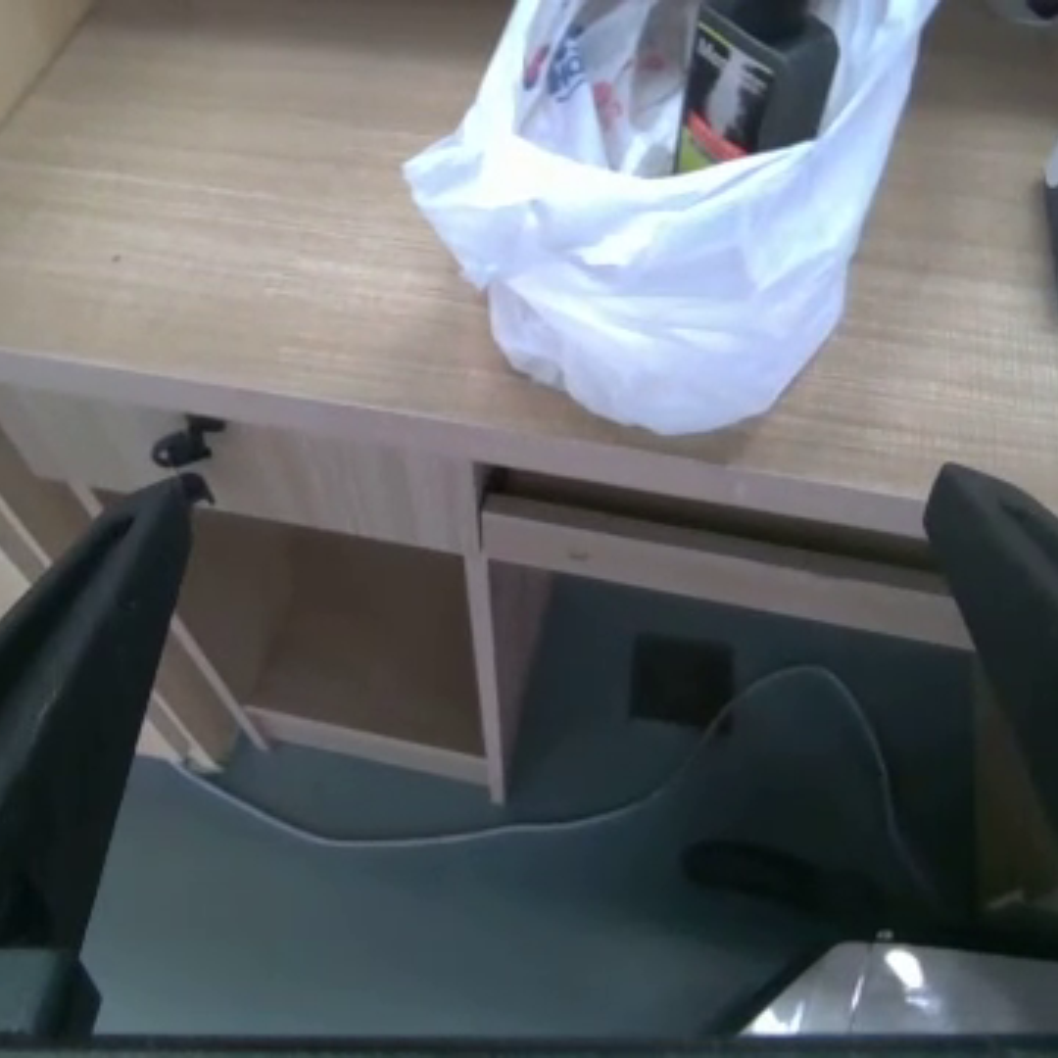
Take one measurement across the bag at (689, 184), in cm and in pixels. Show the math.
Actual size: about 16.4 cm
Edges: (465, 115), (858, 237)
Size in pixels = sqrt((858 - 465)^2 + (237 - 115)^2) = 412 px
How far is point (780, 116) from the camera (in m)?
0.421
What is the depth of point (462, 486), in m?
0.492
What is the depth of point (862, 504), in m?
0.410
